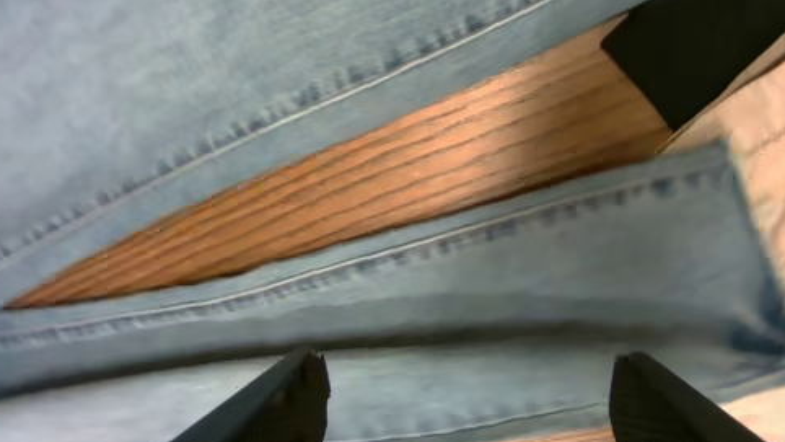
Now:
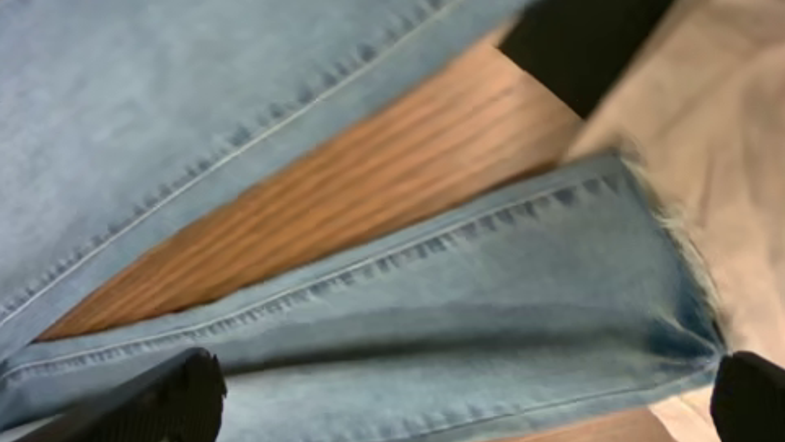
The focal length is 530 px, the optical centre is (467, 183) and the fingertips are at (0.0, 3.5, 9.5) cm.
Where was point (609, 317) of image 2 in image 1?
[686, 313]
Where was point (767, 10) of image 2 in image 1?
out of view
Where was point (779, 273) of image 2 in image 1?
out of view
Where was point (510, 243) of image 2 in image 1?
[590, 232]
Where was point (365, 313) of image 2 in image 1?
[414, 298]
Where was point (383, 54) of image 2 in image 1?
[493, 27]
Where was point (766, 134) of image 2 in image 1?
out of view
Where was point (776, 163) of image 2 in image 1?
out of view
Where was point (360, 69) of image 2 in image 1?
[463, 39]
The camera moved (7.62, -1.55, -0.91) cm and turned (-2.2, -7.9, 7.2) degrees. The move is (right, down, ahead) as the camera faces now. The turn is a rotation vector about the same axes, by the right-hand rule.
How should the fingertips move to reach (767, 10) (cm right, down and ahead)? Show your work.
In image 1: out of view, so can't triangulate
Estimated depth ~ 20.4 cm
Right of the camera ~ 11.7 cm
Down from the camera ~ -6.7 cm
Offset = (right, down, depth) - fingertips = (11.7, -6.7, 20.4) - (0.0, 3.5, 9.5) = (11.7, -10.2, 10.9) cm
Would closing now pinch that exact spot? no
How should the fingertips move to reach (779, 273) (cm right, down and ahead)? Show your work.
In image 1: out of view, so can't triangulate
Estimated depth ~ 24.0 cm
Right of the camera ~ 14.3 cm
Down from the camera ~ 4.1 cm
Offset = (right, down, depth) - fingertips = (14.3, 4.1, 24.0) - (0.0, 3.5, 9.5) = (14.3, 0.6, 14.5) cm
Would closing now pinch that exact spot? no
